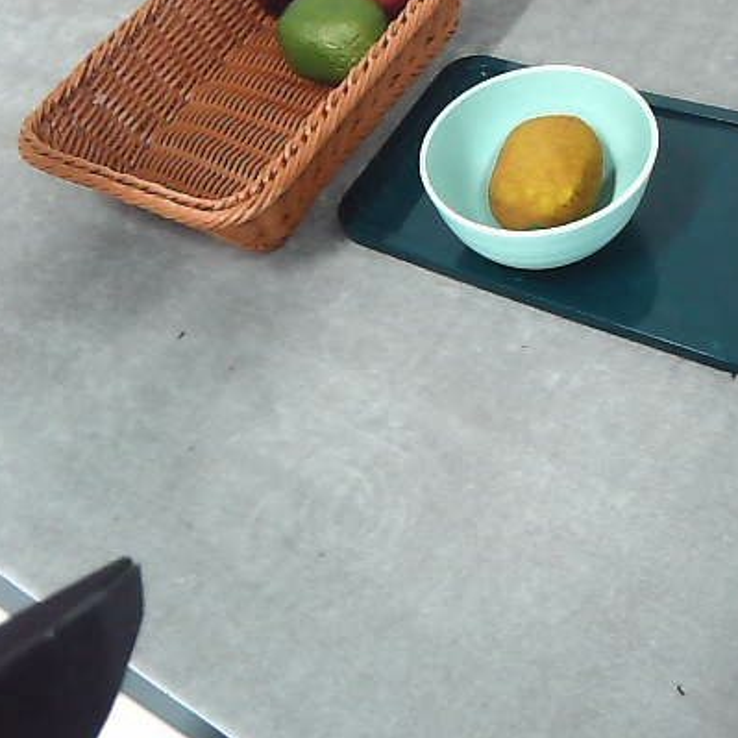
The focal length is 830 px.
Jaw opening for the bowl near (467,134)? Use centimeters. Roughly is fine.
12

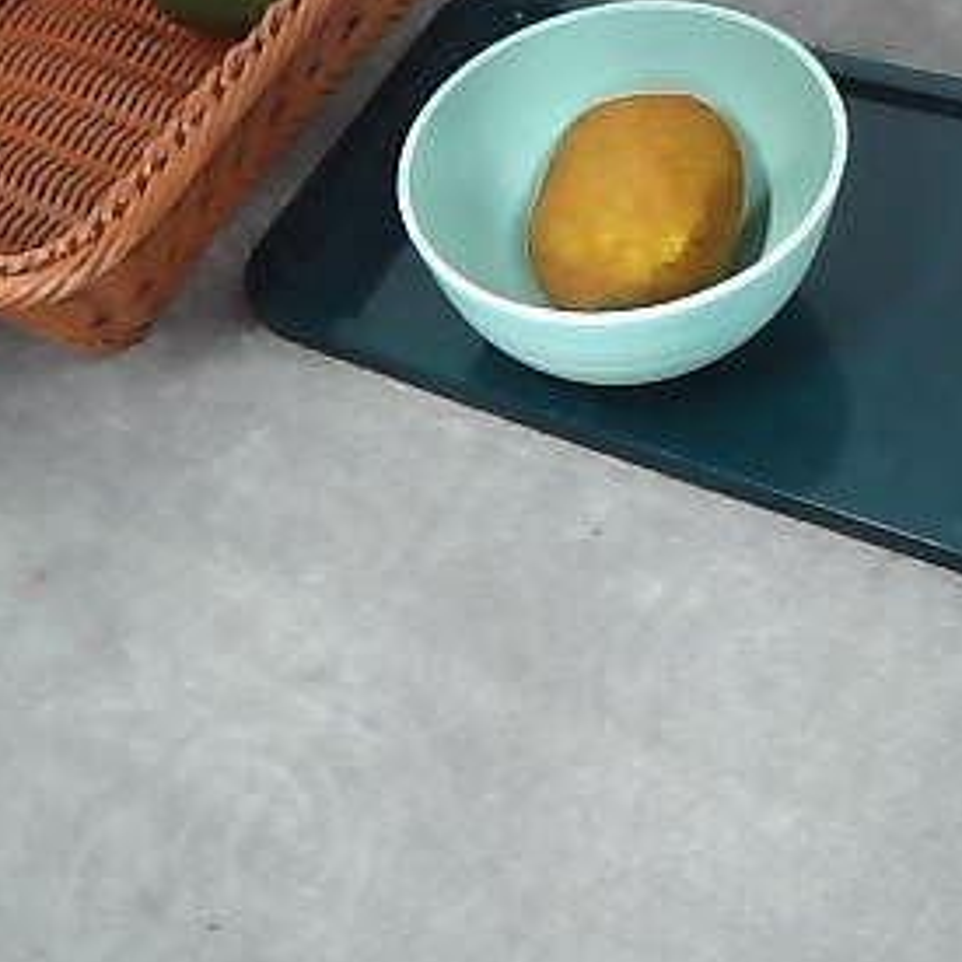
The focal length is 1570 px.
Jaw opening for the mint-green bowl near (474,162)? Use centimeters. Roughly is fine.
12

